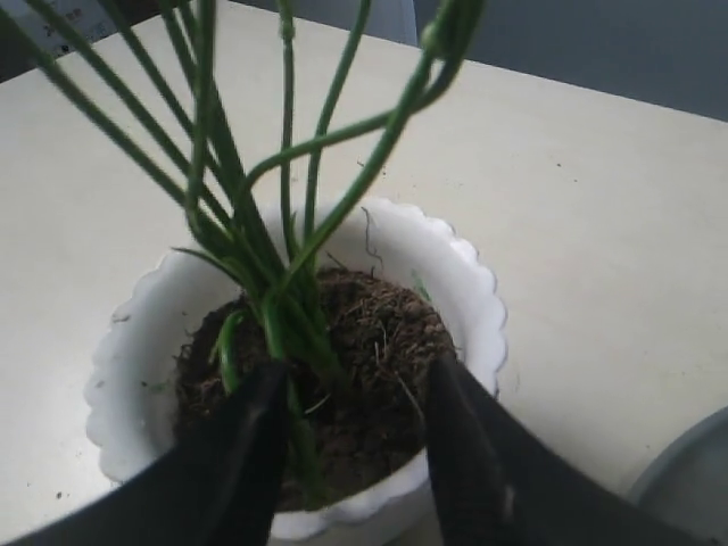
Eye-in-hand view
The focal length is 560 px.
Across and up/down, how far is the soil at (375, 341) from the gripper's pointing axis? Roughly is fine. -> 1 cm to the right / 3 cm down.
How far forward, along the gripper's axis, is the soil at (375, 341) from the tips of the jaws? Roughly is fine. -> Approximately 7 cm.
